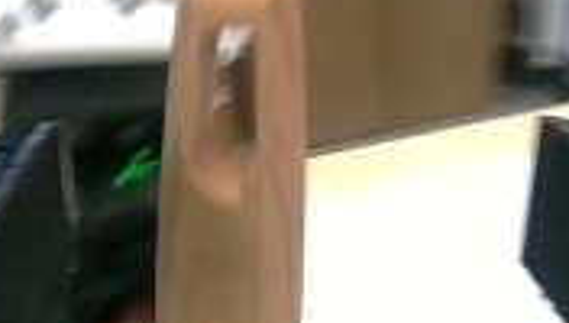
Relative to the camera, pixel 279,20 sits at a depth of 0.09 m.
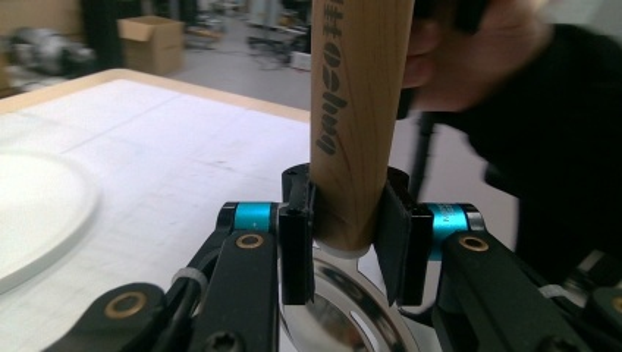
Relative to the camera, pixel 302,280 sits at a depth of 0.08 m.
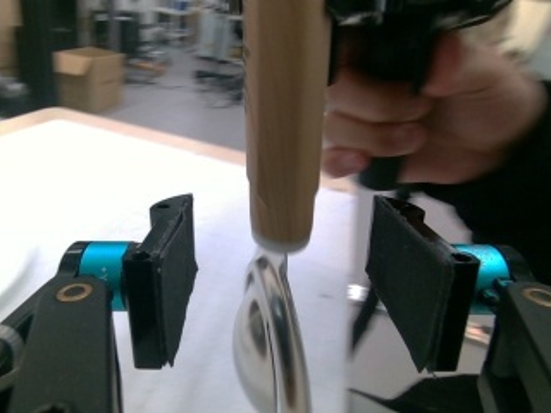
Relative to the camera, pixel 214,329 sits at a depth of 0.28 m.
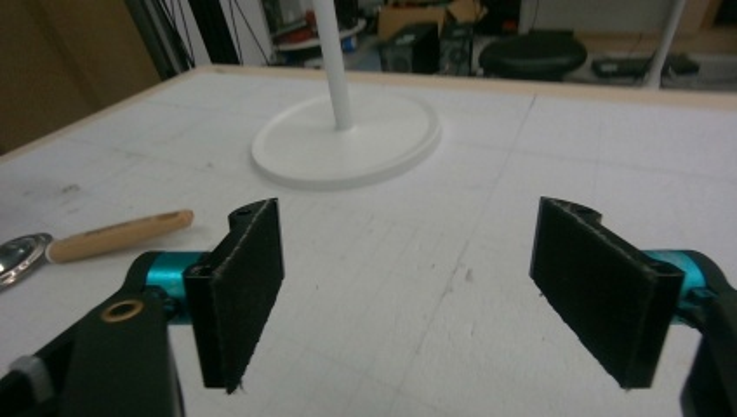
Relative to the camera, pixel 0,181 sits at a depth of 0.45 m.
